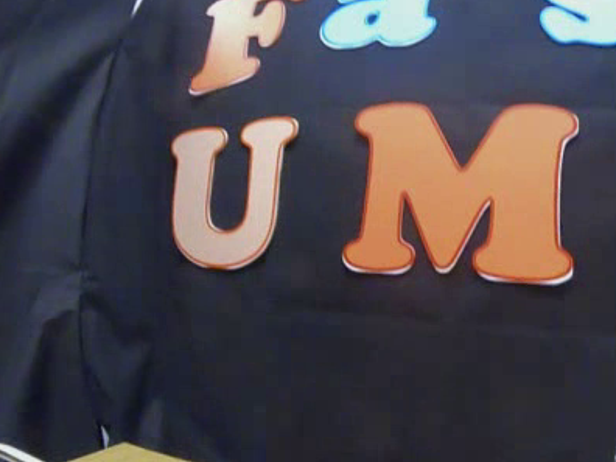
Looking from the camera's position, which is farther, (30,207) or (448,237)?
(30,207)

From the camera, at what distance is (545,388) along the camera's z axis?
26.45 inches

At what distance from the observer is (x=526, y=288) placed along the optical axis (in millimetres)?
716

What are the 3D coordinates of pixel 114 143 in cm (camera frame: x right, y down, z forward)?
(-50.6, -26.1, 123.1)

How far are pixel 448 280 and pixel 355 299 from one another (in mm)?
164

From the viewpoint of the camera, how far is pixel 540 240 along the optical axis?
0.712 metres

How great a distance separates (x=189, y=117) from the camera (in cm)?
113.1

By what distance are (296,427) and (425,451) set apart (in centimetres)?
24.8

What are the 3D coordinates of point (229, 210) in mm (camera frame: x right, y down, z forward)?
(-159, -48, 1016)

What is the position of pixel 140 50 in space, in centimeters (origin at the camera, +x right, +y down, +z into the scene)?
(-49.2, -57.0, 128.7)

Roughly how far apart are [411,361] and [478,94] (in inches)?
20.91

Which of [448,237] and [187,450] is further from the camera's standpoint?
[187,450]

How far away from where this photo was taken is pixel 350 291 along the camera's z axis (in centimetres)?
85.6

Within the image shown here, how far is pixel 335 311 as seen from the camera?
2.834 ft

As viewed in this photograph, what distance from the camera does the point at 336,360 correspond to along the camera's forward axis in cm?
84.9

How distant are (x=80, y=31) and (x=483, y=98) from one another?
1.113 m

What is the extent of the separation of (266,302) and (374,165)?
342mm

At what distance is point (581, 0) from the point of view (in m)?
0.777

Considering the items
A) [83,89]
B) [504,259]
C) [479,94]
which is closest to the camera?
[504,259]

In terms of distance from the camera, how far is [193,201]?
3.506 feet

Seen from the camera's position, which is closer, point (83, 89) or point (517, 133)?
point (517, 133)

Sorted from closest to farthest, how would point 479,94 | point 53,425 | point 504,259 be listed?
point 504,259 → point 479,94 → point 53,425

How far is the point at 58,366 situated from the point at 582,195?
3.810 feet
